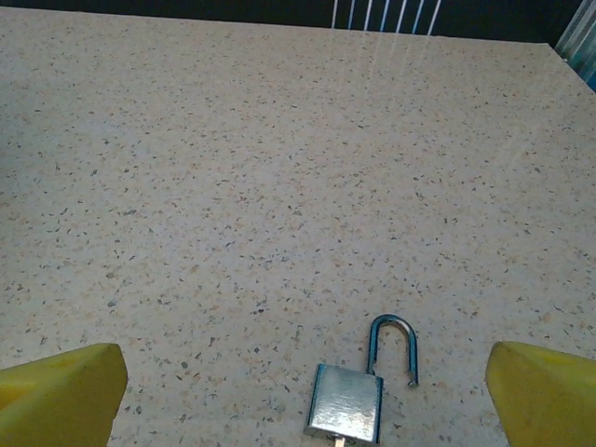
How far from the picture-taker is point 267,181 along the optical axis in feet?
0.80

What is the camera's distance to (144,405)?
153mm

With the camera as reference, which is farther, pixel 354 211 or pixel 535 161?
pixel 535 161

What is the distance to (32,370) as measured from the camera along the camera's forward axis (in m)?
0.08

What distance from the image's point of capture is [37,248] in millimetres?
199

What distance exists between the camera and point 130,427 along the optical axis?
0.484 feet

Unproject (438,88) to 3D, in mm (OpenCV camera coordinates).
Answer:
(130, -131, 340)

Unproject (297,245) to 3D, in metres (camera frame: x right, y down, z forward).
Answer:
(-0.001, 0.011, 0.212)

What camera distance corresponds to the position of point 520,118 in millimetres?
317

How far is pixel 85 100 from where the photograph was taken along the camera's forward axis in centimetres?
29.0

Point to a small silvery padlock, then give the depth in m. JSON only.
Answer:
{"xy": [345, 401], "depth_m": 0.147}

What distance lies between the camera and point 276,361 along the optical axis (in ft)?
0.55

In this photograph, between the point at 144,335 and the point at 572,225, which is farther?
the point at 572,225

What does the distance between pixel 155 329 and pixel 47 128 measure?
0.19 meters

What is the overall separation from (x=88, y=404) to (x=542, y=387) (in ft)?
0.32

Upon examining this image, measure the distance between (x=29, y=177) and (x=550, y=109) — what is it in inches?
16.66

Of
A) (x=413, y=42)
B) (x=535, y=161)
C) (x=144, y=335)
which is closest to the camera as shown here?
(x=144, y=335)

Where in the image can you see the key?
[338,442]

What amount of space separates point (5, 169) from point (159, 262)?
0.13 m
